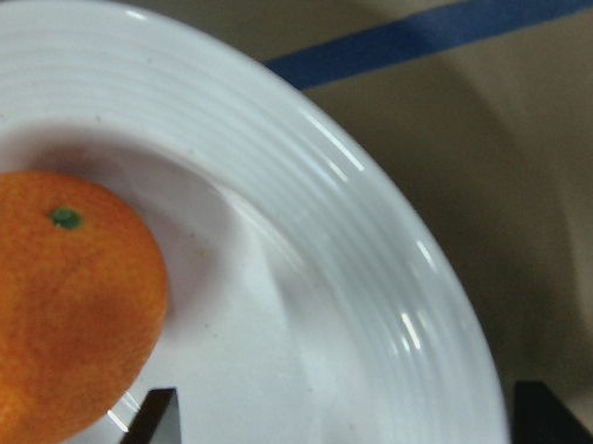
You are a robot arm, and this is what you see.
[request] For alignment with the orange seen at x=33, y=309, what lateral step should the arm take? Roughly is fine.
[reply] Probably 72 millimeters to the left.
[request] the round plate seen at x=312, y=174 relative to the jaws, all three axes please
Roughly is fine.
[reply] Move the gripper 10 millimeters to the left, 67 millimeters up and 36 millimeters back.
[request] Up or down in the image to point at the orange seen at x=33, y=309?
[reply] Camera frame says up.
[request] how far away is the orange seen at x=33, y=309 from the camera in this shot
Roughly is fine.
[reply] It's 123 millimeters away.
